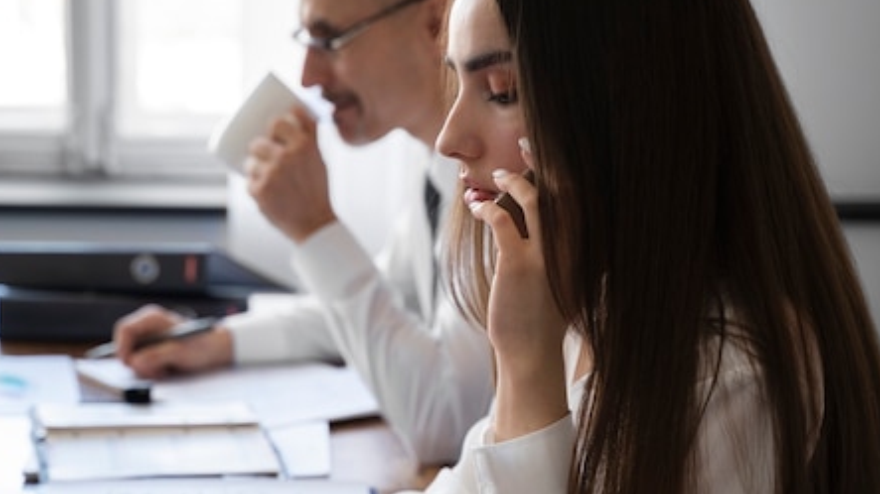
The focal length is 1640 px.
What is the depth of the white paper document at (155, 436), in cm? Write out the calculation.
Edges: (34, 442), (269, 440)
True span ≈ 26.9 cm
Span in the image = sqrt((269 - 34)^2 + (442 - 440)^2) = 235 px
Distance from the camera = focal length * true span / span in the image = 1640 * 26.9 / 235 = 187.7 cm
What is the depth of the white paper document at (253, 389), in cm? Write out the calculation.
Edges: (154, 399), (365, 386)
True span ≈ 27.7 cm
Span in the image = sqrt((365 - 154)^2 + (399 - 386)^2) = 211 px
Distance from the camera = focal length * true span / span in the image = 1640 * 27.7 / 211 = 215.3 cm
